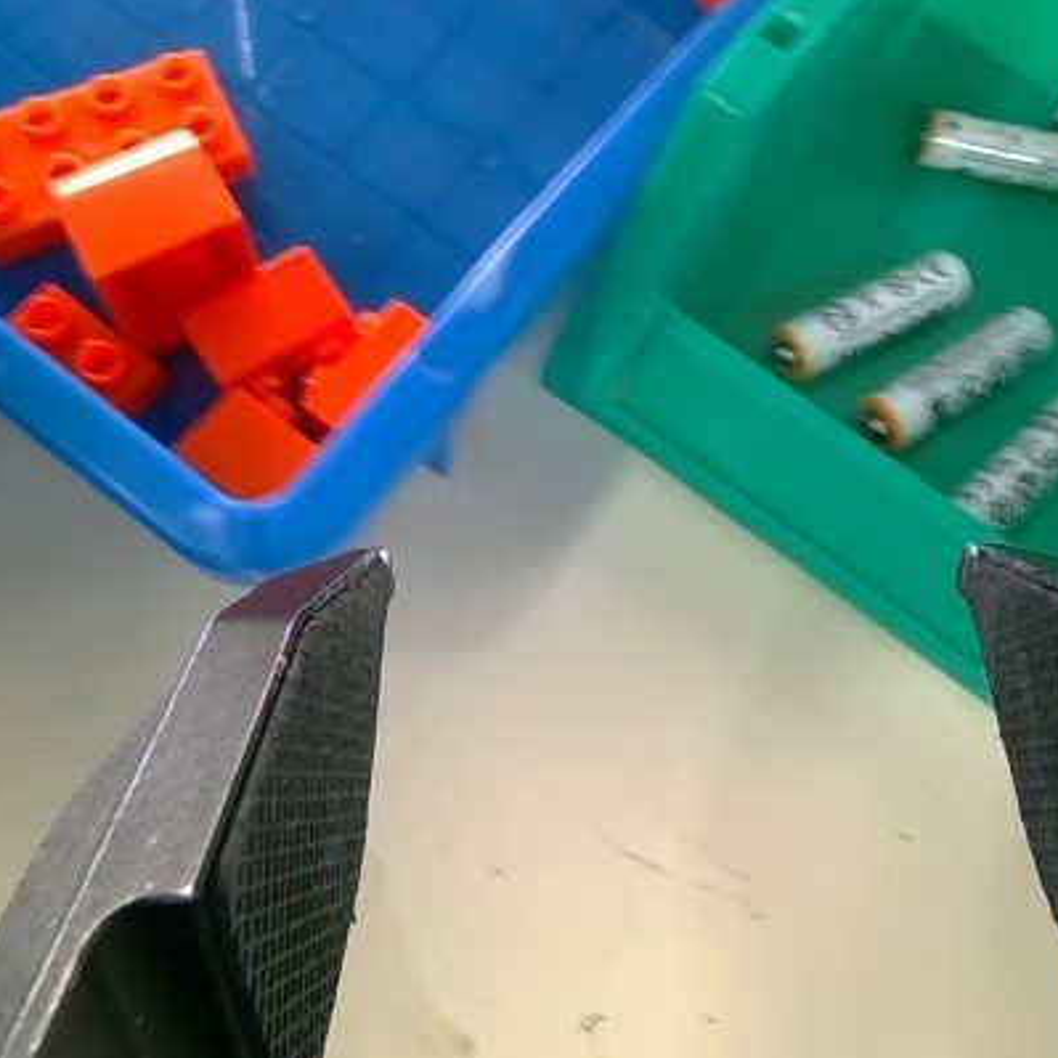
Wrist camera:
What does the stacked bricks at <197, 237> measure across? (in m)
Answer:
0.032 m.
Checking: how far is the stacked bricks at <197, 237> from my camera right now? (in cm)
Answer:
20.2 cm.
